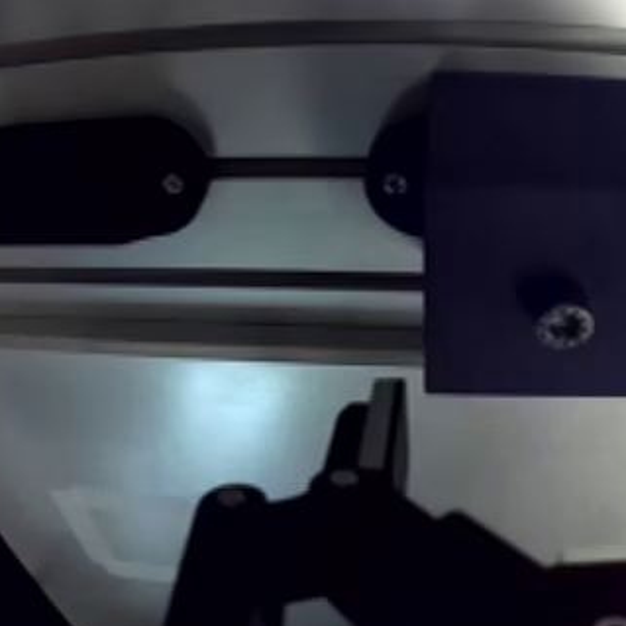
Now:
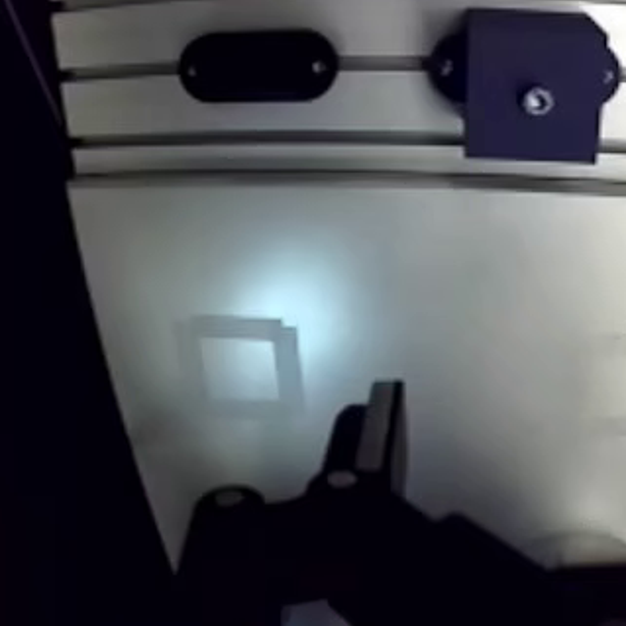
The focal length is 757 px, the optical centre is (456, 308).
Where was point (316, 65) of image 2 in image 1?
[170, 183]
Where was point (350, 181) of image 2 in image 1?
[253, 345]
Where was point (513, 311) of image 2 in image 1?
[510, 497]
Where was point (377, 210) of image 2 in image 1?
[300, 385]
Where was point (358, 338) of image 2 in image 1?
hidden
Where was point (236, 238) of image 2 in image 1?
[104, 409]
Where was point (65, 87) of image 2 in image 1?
out of view
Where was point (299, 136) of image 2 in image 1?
[169, 273]
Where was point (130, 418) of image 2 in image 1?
[31, 570]
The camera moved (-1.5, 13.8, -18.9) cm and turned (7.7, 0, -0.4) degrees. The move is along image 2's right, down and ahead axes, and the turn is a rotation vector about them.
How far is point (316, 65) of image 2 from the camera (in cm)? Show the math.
In image 1: (170, 183)
Lens distortion: too large to triangulate
Depth by eye ≈ 44.3 cm
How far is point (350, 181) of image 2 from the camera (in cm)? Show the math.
In image 1: (253, 345)
Lens distortion: small
Corrected for the turn = (253, 345) rotated by (-7.7, 0, 0.4) degrees = (249, 447)
Disparity in y = 447 - 181 = 266 px
Pixels from centre = 447 - 308 = 139 px
Depth = (focal length × move down - pixels from centre × move ahead) / disparity = (757 × 13.8 - 139 × (-18.9)) / 266 = (10446.6 - (-2627.1)) / 266 = 13073.7 / 266 = 49.1 cm
